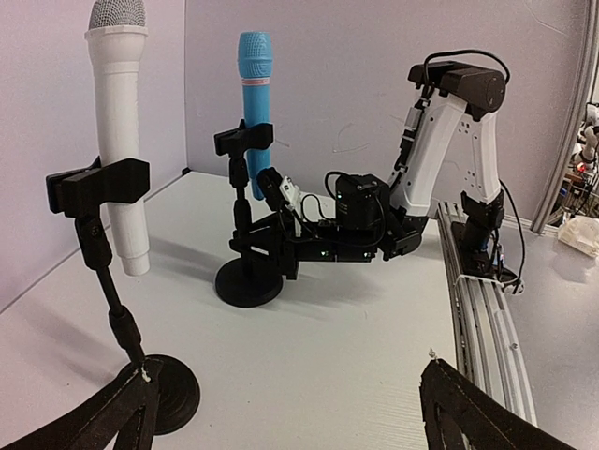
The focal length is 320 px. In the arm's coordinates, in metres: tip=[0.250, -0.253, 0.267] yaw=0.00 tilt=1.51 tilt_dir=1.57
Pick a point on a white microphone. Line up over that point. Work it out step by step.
White microphone: pixel (122, 141)
Going straight down, the gripper lands: below the image
Offset right in the image ≈ -0.128 m
Offset up in the image ≈ 0.156 m
Image right, in the arm's axes = (cos(yaw), sin(yaw)) = (cos(0.00), sin(0.00)) = (1.000, 0.000)
Image up, in the arm's axes = (-sin(yaw), cos(yaw)) = (0.000, 1.000)
Move = offset right × image right + offset up × image up = -0.128 × (1.000, 0.000) + 0.156 × (0.000, 1.000) = (-0.128, 0.156) m
Goal = tip + move = (0.250, -0.253) + (-0.128, 0.156) = (0.122, -0.097) m
Length of the move = √((-0.128)² + 0.156²) = 0.202 m
Lined up before the move (within 0.02 m)? 0.202 ≥ 0.02, so no
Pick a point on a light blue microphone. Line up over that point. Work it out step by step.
Light blue microphone: pixel (255, 103)
Going straight down, the gripper lands: below the image
Offset right in the image ≈ -0.050 m
Offset up in the image ≈ 0.364 m
Image right, in the arm's axes = (cos(yaw), sin(yaw)) = (cos(0.00), sin(0.00)) = (1.000, 0.000)
Image up, in the arm's axes = (-sin(yaw), cos(yaw)) = (0.000, 1.000)
Move = offset right × image right + offset up × image up = -0.050 × (1.000, 0.000) + 0.364 × (0.000, 1.000) = (-0.050, 0.364) m
Goal = tip + move = (0.250, -0.253) + (-0.050, 0.364) = (0.200, 0.111) m
Length of the move = √((-0.050)² + 0.364²) = 0.367 m
Lined up before the move (within 0.02 m)? 0.367 ≥ 0.02, so no
